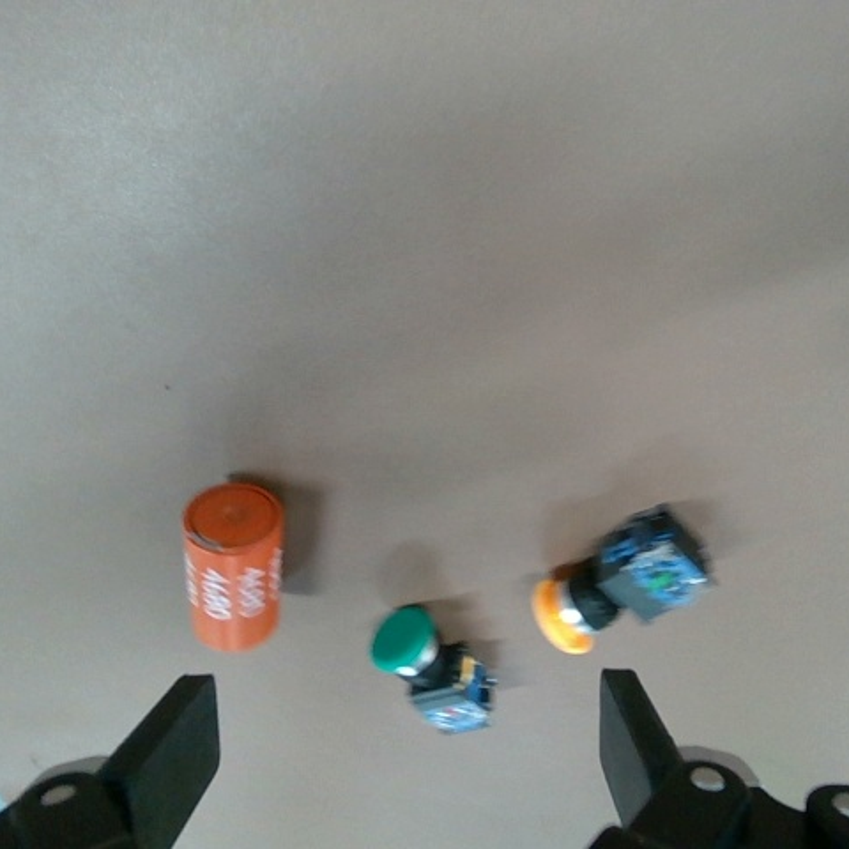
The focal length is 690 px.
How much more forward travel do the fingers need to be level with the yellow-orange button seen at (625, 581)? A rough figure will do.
137 mm

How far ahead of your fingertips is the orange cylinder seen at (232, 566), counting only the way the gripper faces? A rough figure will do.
150 mm

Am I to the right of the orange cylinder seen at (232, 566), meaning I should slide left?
yes

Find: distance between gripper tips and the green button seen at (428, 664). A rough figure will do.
206 mm

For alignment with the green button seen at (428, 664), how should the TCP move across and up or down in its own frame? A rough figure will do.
4 mm left / 77 mm down

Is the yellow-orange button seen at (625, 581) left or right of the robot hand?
right

